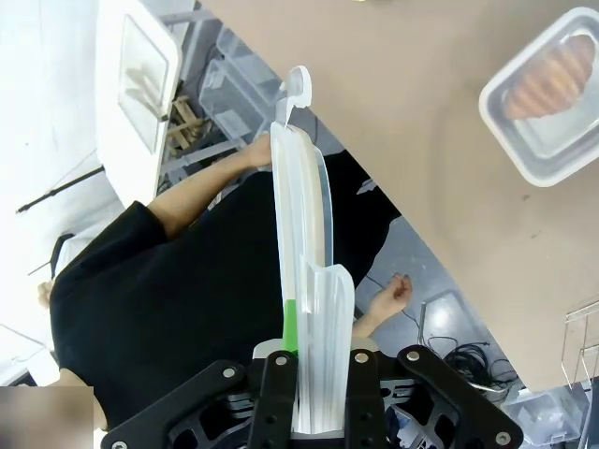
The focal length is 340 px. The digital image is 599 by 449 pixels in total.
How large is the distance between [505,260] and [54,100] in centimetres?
234.1

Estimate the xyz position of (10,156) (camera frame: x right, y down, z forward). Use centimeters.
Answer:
(-192.0, -45.3, 162.3)

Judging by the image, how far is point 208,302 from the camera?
536mm

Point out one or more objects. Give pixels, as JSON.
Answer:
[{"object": "clear lid", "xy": [302, 272]}]

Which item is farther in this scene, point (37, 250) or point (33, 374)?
point (33, 374)

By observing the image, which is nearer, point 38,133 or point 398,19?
point 398,19

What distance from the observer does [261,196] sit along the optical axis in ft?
2.225

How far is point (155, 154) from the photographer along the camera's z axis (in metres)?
1.064

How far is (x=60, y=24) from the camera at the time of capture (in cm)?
126.5

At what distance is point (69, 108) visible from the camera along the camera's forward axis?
5.784ft

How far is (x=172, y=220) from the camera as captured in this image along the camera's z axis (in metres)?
0.685

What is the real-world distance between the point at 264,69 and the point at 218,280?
1.422m

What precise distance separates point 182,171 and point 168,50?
1.532 meters

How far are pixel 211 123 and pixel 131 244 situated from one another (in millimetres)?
1761

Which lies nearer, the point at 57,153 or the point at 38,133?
the point at 38,133

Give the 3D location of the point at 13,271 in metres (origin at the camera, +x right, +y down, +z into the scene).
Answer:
(-2.717, 0.445, 2.366)

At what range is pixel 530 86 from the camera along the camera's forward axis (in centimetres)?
28.2

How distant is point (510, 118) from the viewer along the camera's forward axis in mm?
331
